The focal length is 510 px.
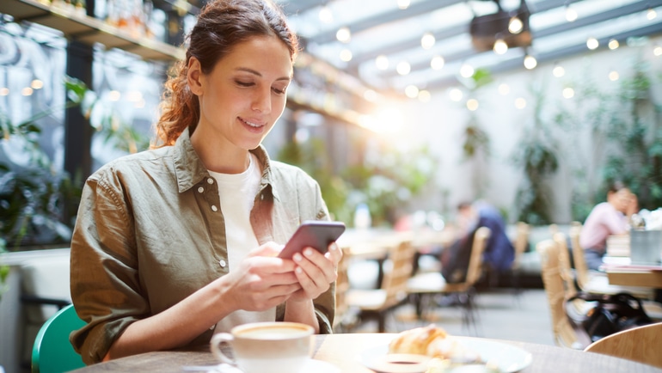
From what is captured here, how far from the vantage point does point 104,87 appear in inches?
157

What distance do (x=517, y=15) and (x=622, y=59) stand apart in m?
3.83

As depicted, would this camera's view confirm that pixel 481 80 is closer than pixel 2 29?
No

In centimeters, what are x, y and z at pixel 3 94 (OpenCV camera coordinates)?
(-206, -58, 321)

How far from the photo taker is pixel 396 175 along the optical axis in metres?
10.1

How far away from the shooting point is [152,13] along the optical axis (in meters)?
4.04

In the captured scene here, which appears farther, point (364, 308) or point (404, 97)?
point (404, 97)

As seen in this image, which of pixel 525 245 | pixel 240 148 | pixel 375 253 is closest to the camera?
pixel 240 148

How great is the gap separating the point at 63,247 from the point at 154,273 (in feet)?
9.41

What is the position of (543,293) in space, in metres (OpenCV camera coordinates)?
(3.23, 1.62, 7.75)

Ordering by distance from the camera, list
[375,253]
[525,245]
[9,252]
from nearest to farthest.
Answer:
[9,252], [375,253], [525,245]

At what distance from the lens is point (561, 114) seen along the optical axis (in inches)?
353

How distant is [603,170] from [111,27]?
25.5 ft

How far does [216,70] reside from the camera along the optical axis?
1154 millimetres

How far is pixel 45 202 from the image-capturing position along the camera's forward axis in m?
3.23

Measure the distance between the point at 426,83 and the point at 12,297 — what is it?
9530mm

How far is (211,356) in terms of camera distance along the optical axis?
857mm

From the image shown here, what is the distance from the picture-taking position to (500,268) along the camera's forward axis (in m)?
6.23

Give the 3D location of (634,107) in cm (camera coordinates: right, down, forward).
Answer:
(493, -128, 828)

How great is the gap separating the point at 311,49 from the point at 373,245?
415 centimetres

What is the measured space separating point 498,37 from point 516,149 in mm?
3740

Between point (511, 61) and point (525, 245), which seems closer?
point (525, 245)

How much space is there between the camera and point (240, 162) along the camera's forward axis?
1284 mm
